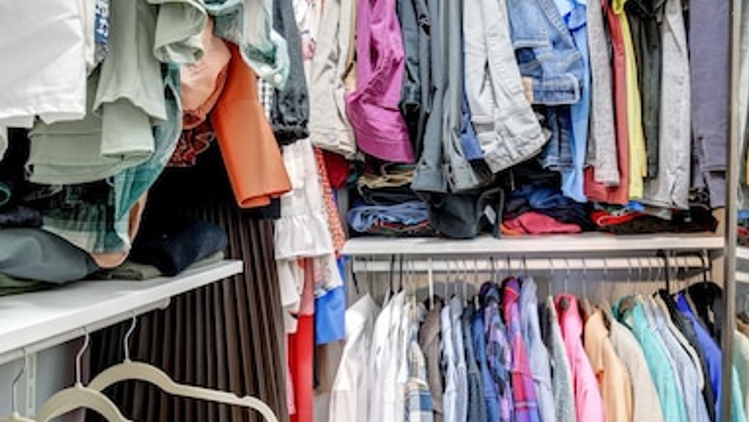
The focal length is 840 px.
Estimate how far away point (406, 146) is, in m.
2.333
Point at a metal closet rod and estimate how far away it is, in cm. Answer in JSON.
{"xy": [532, 263], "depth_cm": 250.9}
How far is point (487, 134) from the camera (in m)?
2.257
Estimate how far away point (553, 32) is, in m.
2.265
